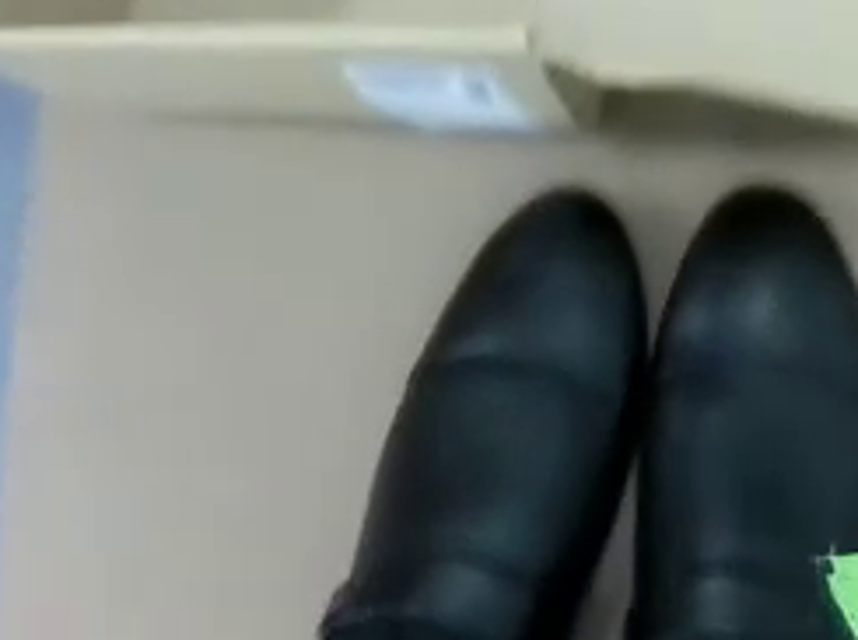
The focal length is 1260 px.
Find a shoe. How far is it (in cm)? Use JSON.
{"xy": [502, 463], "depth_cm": 40.9}
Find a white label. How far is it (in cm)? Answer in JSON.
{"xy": [418, 92], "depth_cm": 41.9}
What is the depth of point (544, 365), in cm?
42.2
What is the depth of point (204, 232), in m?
0.51
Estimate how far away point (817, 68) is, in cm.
38.2
